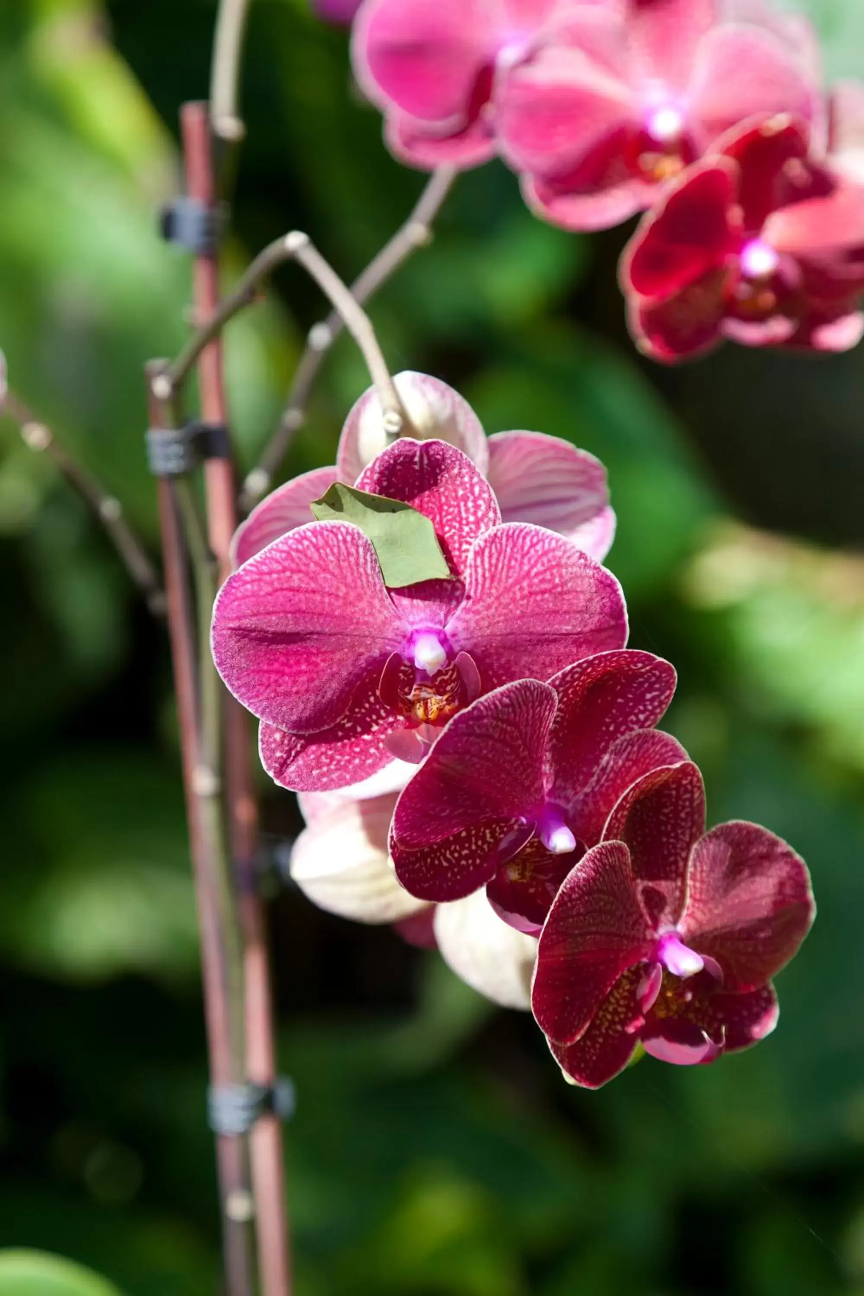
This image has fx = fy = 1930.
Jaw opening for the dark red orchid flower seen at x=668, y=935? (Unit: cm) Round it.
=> Approx. 6 cm.
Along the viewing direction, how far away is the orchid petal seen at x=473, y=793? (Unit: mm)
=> Approx. 385 mm.
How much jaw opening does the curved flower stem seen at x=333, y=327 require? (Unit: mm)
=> Approx. 4 mm.
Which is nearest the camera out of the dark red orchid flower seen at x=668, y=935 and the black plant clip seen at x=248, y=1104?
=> The dark red orchid flower.
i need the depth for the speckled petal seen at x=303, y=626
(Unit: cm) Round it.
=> Approx. 40 cm.
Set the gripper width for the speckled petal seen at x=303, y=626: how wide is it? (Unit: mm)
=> Approx. 43 mm.
